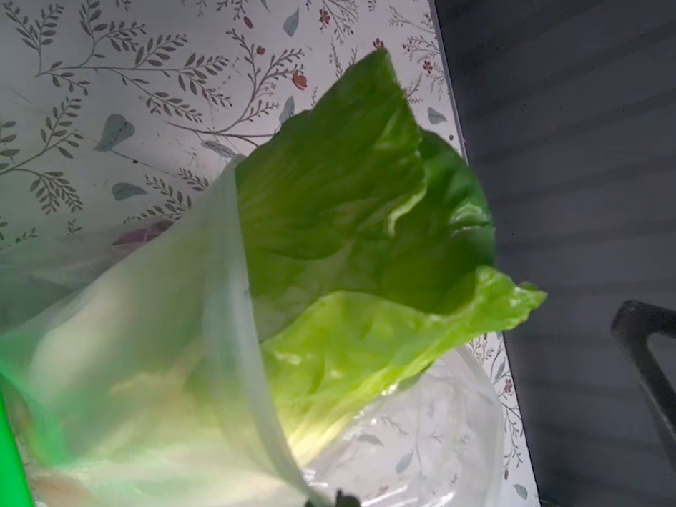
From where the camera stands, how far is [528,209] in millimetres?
601

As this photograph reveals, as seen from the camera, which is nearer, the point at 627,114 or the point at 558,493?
the point at 627,114

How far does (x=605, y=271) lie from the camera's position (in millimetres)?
543

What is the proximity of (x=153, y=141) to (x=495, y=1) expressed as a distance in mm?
450

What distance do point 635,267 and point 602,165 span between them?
0.108 metres

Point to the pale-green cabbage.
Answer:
[355,236]

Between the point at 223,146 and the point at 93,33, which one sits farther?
the point at 223,146

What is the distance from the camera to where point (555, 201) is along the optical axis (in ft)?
1.879

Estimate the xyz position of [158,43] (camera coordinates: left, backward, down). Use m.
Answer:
(0.136, -0.360, -0.149)

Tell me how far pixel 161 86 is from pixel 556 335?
0.516 metres

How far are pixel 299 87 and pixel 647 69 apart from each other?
34.1 centimetres

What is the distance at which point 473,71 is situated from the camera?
623 mm

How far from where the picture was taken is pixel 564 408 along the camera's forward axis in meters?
0.614

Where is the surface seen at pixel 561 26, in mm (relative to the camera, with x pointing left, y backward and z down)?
(-244, -529, -232)

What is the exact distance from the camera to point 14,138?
29.7cm

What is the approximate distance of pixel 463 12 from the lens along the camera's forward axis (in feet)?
2.030

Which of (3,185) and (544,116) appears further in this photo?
(544,116)

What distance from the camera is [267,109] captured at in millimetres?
413
